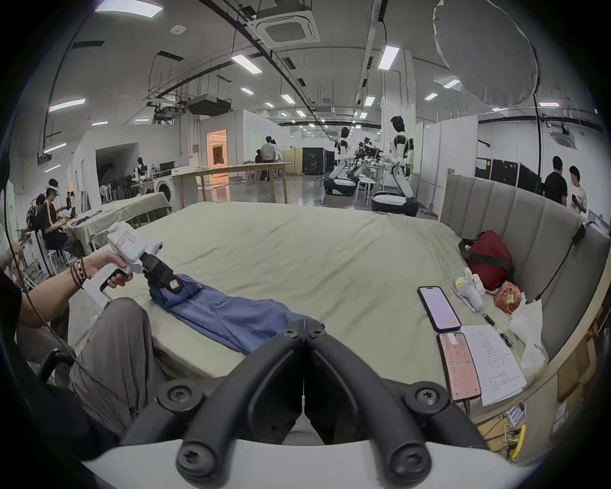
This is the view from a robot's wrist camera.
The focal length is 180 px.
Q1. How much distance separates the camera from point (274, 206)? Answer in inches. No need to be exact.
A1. 49 inches.

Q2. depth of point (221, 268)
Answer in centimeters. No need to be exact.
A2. 52 centimeters.

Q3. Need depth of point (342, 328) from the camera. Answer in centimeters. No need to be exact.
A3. 34 centimeters.

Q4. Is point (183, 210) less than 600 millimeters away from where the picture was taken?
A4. No.

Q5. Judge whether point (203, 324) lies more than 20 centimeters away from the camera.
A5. Yes.

